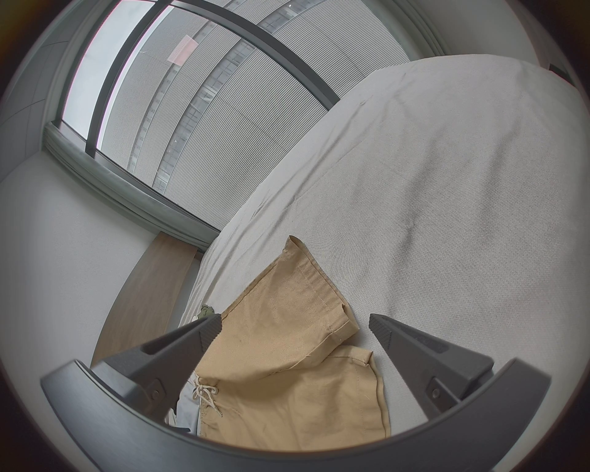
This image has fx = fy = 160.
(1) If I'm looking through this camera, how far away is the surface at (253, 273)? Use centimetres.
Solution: 41.2 cm
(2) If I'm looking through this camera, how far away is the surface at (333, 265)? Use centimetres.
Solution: 22.8 cm
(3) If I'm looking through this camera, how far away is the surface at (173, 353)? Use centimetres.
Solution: 4.5 cm
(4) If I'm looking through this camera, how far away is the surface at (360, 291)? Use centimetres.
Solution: 17.4 cm
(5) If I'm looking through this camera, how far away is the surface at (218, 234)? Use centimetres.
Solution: 131.7 cm
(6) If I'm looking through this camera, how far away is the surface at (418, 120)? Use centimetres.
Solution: 21.9 cm
